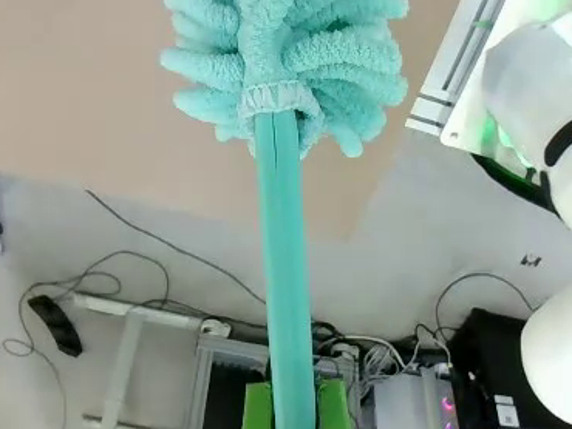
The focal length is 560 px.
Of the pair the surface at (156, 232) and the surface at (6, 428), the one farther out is the surface at (6, 428).
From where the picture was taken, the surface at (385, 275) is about 1.9 m away.
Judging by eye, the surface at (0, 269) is 1.9 m from the camera.
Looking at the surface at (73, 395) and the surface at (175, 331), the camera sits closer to the surface at (175, 331).
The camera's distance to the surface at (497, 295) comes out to 1.9 m.
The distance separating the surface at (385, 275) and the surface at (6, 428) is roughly 2.4 m.
